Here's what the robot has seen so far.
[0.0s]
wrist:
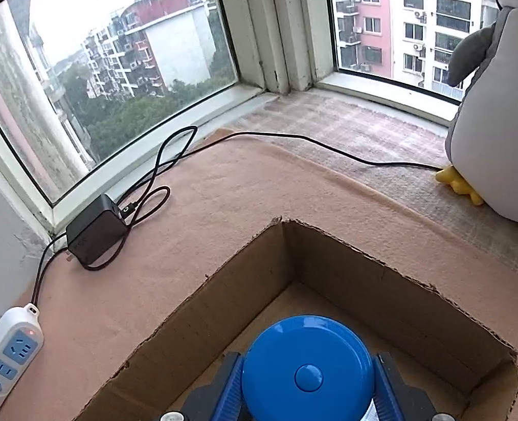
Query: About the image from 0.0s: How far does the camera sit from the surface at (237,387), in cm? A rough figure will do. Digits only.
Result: 10
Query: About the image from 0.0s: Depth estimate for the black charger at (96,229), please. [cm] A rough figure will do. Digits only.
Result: 31
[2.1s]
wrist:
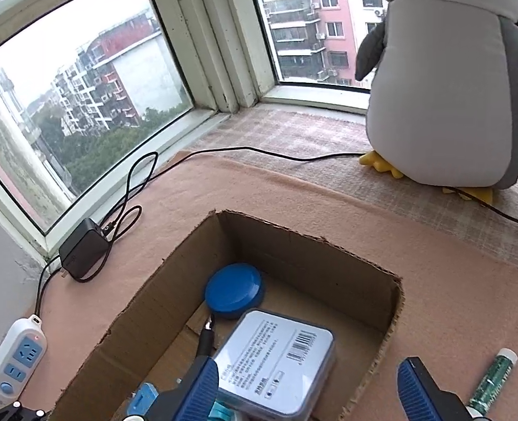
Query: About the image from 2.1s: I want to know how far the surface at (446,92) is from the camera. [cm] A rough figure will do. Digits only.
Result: 23
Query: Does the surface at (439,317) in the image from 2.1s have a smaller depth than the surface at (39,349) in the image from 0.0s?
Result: Yes.
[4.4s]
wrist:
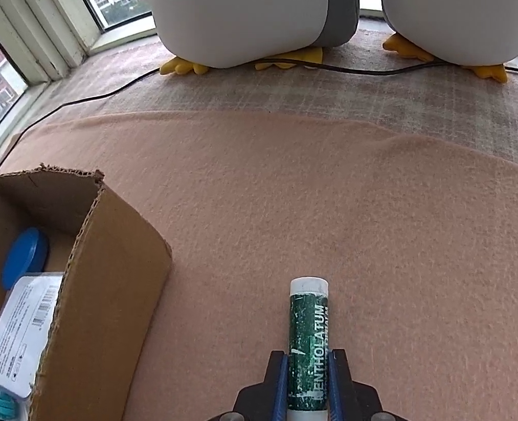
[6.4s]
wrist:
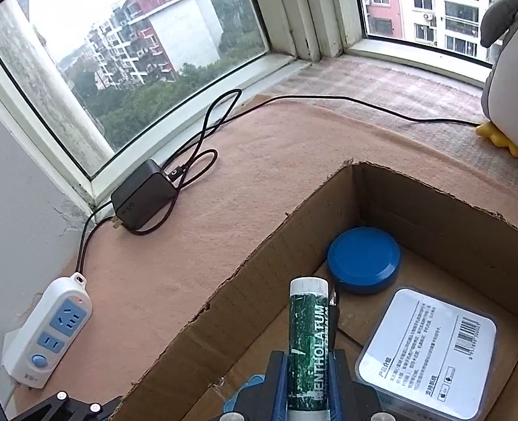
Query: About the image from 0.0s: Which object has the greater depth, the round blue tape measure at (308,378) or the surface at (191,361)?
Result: surface at (191,361)
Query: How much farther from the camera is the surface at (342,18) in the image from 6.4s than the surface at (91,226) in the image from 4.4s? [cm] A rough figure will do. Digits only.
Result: 33
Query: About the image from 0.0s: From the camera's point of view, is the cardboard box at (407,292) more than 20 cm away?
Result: No.
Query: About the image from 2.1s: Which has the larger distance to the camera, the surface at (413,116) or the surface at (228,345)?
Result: surface at (413,116)
